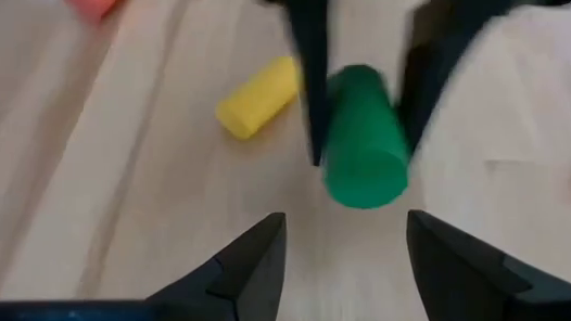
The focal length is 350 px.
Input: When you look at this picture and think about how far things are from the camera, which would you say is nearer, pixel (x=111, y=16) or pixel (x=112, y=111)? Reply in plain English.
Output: Of pixel (x=111, y=16) and pixel (x=112, y=111), the shallower in depth is pixel (x=112, y=111).
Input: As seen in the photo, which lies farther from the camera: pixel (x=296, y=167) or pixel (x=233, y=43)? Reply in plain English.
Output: Of the two, pixel (x=296, y=167) and pixel (x=233, y=43), the farther is pixel (x=233, y=43).
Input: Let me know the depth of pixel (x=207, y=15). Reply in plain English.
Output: The distance from the camera to pixel (x=207, y=15) comes out to 30.1 centimetres.
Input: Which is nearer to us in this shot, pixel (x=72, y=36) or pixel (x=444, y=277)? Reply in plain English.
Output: Depth-wise, of pixel (x=72, y=36) and pixel (x=444, y=277), the nearer is pixel (x=444, y=277).
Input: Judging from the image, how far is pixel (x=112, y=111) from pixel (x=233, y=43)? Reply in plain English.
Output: Straight-line distance, pixel (x=112, y=111) to pixel (x=233, y=43): 10.4 centimetres.
